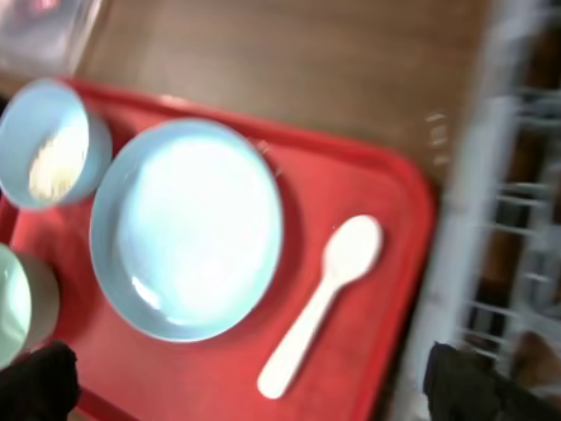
Q1. For this image, determine the depth of point [138, 86].
(A) 950 millimetres (B) 1489 millimetres (C) 387 millimetres (D) 607 millimetres
A1. (C) 387 millimetres

Q2. Along the viewing direction, how far away is point [146, 171]?
(A) 367 millimetres (B) 91 millimetres (C) 734 millimetres (D) 183 millimetres
A2. (A) 367 millimetres

Q3. Depth-wise, which is further back, point [346, 400] or point [117, 303]?
(A) point [117, 303] (B) point [346, 400]
A3. (A) point [117, 303]

Q4. Which of these is closer to the viewer: point [46, 33] or point [302, 117]?
(A) point [46, 33] (B) point [302, 117]
A4. (B) point [302, 117]

Q5. How far apart are point [302, 117] and point [117, 303] in real space, point to point?
(A) 715 millimetres (B) 227 millimetres (C) 403 millimetres
A5. (B) 227 millimetres

Q6. Checking: how far is point [110, 340] from my camera right now?
(A) 373 millimetres (B) 1660 millimetres (C) 787 millimetres
A6. (A) 373 millimetres

Q7. I need the actual distance from point [46, 33] to point [346, 400], not the on-screen one.
(A) 718 millimetres (B) 1122 millimetres (C) 294 millimetres (D) 459 millimetres
A7. (D) 459 millimetres

Q8. Estimate the distance that separates point [138, 86] and point [110, 340].
(A) 106 millimetres (B) 243 millimetres (C) 161 millimetres
A8. (B) 243 millimetres

